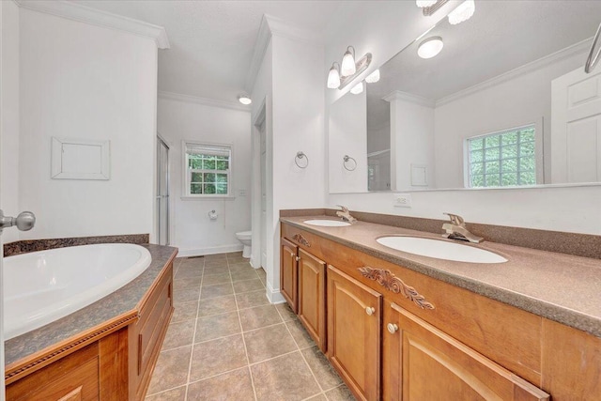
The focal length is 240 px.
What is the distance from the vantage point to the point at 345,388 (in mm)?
1265

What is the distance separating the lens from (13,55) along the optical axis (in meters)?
1.73

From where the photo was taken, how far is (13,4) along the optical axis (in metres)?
1.73

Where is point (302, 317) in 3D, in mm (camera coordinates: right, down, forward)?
(16, 816, 1643)

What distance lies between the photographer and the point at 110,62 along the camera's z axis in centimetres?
200

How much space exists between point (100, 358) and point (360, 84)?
2.23 meters

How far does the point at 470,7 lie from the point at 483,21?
11 centimetres

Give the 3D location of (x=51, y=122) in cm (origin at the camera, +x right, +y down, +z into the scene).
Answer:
(-194, -61, 184)

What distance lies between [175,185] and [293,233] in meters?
2.54

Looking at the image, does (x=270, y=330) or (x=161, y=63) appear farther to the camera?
(x=161, y=63)

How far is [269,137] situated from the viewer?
2.24 metres

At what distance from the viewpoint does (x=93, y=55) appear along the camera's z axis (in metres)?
1.96

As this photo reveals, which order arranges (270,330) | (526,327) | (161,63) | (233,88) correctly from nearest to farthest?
(526,327)
(270,330)
(161,63)
(233,88)

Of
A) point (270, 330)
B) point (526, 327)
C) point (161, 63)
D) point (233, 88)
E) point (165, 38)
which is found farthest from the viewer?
point (233, 88)

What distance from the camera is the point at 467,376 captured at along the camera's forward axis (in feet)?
2.20

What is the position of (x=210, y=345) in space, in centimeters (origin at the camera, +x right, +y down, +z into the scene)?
(-60, 96, 157)

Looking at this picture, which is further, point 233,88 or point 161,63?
point 233,88

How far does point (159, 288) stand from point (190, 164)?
103 inches

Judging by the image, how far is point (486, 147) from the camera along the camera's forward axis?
113 centimetres

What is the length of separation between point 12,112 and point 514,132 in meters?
3.11

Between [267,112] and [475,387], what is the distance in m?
2.29

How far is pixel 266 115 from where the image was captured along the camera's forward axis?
2.36 metres

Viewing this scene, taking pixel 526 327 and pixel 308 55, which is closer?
pixel 526 327
